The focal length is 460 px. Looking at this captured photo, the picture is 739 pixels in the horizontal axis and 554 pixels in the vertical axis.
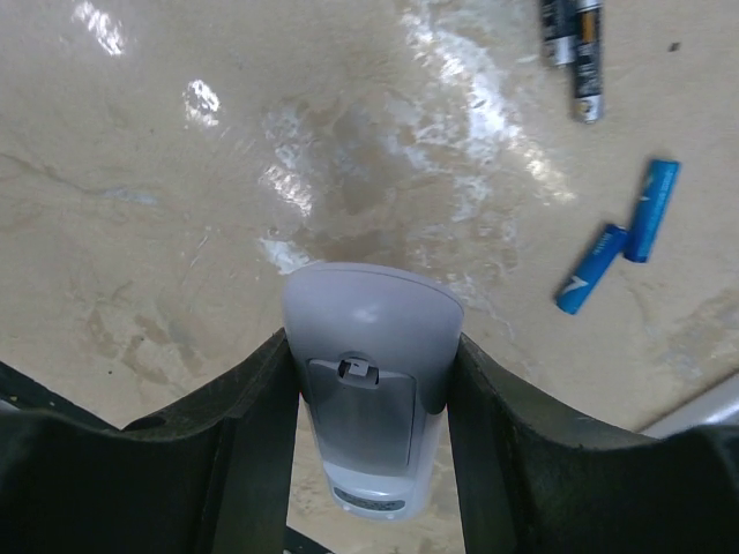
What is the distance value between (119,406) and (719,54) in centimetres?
31.2

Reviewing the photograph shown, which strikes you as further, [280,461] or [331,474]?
[331,474]

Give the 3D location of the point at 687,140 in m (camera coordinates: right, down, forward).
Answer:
(0.125, -0.058, 0.182)

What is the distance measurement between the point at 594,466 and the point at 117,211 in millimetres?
205

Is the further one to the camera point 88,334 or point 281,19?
point 88,334

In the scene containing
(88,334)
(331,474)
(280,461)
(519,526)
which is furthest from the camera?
(88,334)

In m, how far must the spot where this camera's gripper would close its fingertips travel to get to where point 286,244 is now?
0.073

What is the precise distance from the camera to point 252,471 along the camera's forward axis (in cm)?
8.3

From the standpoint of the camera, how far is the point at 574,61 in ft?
0.539

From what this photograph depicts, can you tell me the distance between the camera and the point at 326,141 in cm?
18.2

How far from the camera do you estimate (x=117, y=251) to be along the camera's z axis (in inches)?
7.91

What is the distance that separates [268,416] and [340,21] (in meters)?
0.142

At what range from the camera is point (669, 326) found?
0.218 meters

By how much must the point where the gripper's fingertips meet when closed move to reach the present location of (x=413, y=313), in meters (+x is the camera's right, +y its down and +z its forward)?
(0.010, -0.011, -0.039)

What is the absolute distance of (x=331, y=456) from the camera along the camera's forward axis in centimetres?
15.1

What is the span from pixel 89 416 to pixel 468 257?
0.702ft

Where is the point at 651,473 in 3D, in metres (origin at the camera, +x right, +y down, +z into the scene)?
(0.025, 0.017, 0.041)

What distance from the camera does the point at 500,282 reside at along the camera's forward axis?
0.208 meters

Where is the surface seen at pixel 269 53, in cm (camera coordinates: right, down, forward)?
(-4.1, -8.6, 16.9)

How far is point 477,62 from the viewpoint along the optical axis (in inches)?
6.71

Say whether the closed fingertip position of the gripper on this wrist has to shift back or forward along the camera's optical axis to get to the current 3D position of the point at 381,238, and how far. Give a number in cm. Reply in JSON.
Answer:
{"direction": "forward", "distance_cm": 5.0}

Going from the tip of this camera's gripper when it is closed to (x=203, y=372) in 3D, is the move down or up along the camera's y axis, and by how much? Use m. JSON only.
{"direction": "down", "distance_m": 0.027}

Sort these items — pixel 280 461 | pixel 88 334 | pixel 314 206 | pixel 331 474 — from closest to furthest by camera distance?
1. pixel 280 461
2. pixel 331 474
3. pixel 314 206
4. pixel 88 334

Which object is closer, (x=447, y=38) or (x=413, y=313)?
(x=413, y=313)

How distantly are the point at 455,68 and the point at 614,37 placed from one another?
6.0cm

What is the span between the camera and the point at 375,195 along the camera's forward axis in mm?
191

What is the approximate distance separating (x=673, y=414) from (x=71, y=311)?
307 millimetres
